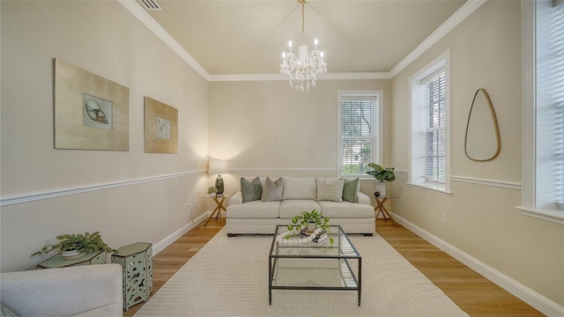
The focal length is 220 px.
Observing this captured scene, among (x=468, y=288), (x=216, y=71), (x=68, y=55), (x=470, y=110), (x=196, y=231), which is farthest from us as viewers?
(x=216, y=71)

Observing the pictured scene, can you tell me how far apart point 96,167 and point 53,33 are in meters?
1.07

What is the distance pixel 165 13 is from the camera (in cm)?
254

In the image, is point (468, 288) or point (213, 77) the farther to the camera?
point (213, 77)

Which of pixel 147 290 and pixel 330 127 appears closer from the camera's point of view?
pixel 147 290

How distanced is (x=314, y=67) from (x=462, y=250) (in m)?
2.77

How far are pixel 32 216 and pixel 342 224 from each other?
329cm

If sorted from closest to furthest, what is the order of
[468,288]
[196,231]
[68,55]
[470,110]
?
[68,55], [468,288], [470,110], [196,231]

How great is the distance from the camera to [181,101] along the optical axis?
3463 mm

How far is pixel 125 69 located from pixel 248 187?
2300mm

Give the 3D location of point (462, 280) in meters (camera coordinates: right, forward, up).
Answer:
(1.79, 2.16, -1.22)

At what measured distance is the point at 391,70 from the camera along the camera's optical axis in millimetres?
4293

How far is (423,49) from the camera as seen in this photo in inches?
129

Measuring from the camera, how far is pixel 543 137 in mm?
1780

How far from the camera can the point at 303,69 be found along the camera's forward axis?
264cm

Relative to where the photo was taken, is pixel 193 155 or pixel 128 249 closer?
pixel 128 249

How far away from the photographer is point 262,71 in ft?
14.0

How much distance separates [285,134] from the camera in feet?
14.7

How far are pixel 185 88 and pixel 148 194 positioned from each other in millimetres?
1841

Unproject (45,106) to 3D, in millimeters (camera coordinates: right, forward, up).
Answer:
(-1697, 1559, 376)

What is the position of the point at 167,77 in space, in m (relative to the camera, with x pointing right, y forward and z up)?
(-1.62, 3.09, 1.16)

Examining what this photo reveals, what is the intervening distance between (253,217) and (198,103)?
236 centimetres

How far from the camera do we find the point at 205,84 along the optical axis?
14.4 feet
